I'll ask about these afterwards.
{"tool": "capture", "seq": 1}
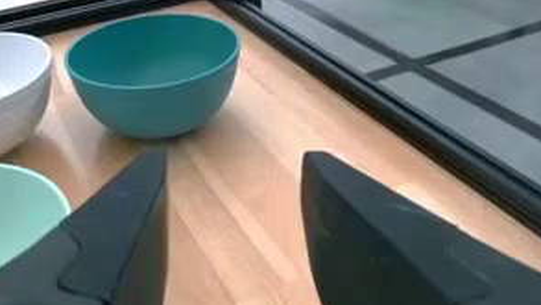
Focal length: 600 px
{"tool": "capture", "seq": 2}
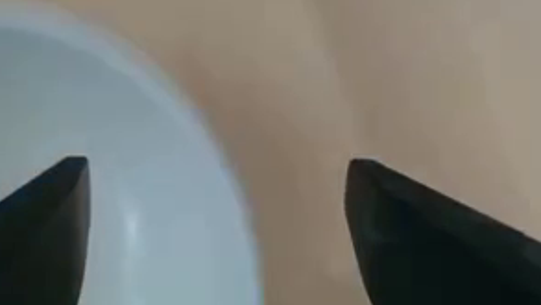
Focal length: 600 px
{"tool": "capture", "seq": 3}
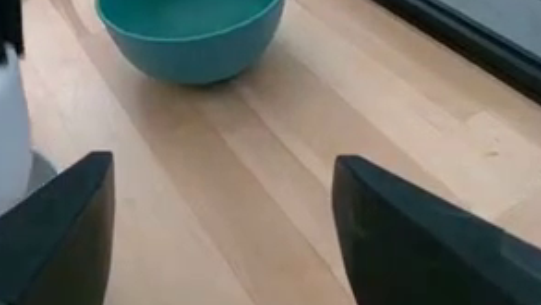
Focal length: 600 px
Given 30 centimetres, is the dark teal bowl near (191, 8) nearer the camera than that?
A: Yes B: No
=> B
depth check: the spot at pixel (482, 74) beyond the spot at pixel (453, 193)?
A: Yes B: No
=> A
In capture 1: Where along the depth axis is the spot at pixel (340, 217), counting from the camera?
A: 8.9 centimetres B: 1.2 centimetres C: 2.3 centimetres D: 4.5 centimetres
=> A
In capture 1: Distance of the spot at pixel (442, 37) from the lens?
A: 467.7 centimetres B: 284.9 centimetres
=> B
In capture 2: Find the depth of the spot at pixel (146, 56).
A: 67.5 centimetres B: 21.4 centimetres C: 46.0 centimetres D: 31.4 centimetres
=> B
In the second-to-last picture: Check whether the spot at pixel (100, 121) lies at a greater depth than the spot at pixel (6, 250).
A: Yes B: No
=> A
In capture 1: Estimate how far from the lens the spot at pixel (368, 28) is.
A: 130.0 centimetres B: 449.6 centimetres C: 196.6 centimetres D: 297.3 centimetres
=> D
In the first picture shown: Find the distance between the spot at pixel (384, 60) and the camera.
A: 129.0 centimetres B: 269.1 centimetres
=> B
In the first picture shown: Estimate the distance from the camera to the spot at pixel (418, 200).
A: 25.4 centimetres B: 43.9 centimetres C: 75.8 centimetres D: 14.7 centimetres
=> B
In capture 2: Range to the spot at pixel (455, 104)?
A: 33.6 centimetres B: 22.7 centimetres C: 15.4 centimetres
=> B
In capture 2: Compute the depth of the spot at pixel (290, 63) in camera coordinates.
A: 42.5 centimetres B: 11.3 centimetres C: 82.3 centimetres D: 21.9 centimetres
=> D
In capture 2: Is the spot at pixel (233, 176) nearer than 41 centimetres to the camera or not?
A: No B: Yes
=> B
